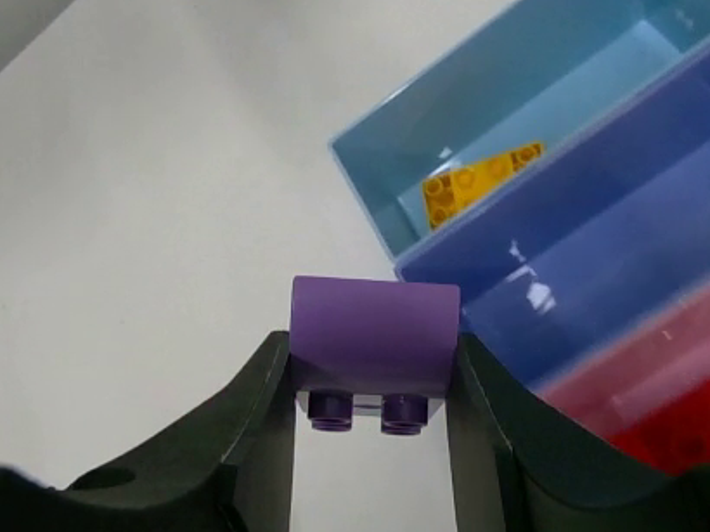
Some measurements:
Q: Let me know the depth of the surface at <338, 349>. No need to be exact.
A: Looks like 0.13 m.
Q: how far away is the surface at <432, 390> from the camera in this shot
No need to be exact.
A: Roughly 0.13 m from the viewpoint.
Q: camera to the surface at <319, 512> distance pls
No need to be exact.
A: About 0.34 m.
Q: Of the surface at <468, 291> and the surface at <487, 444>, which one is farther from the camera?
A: That's the surface at <468, 291>.
